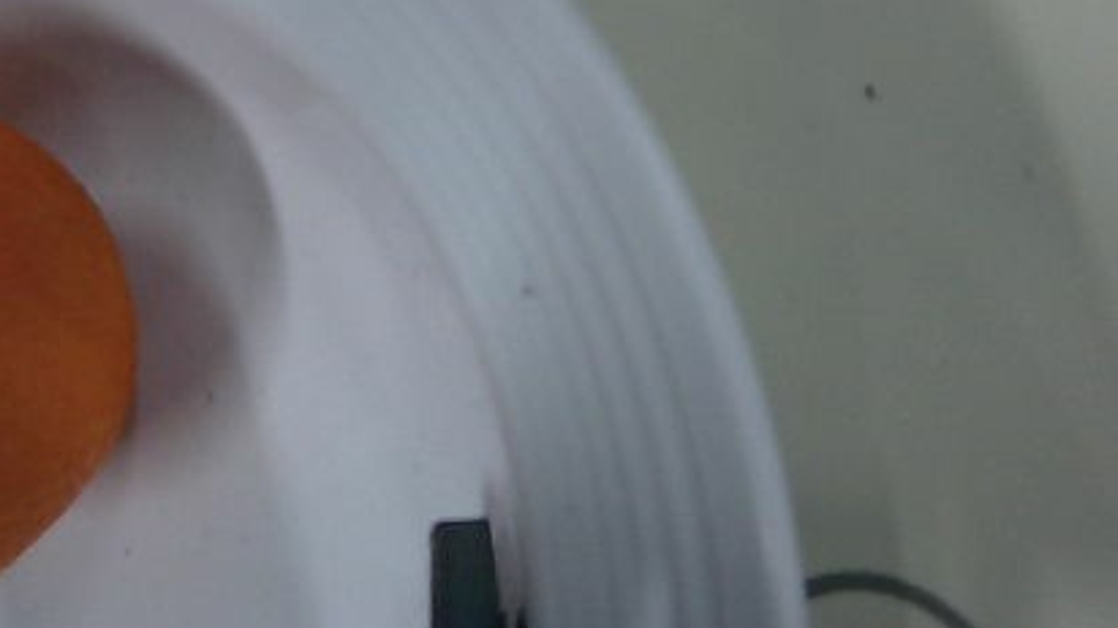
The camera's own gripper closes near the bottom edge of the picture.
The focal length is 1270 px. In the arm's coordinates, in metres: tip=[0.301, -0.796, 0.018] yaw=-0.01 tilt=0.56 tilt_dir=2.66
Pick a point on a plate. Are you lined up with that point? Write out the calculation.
Plate: at (384, 145)
Where the gripper would land: (528, 602)
Gap right in the image ≈ 0.001 m
Gap up in the image ≈ 0.055 m
Image right, in the arm's axes = (cos(yaw), sin(yaw)) = (cos(-0.01), sin(-0.01)) = (1.000, -0.010)
Image up, in the arm's axes = (-sin(yaw), cos(yaw)) = (0.010, 1.000)
Move = gap right · image right + gap up · image up = 0.001 · (1.000, -0.010) + 0.055 · (0.010, 1.000) = (0.002, 0.055) m
New position = tip + move = (0.301, -0.796) + (0.002, 0.055) = (0.303, -0.741) m
Distance to move = √(0.002² + 0.055²) = 0.055 m
Lined up (within 0.02 m)? 0.055 ≥ 0.02, so no
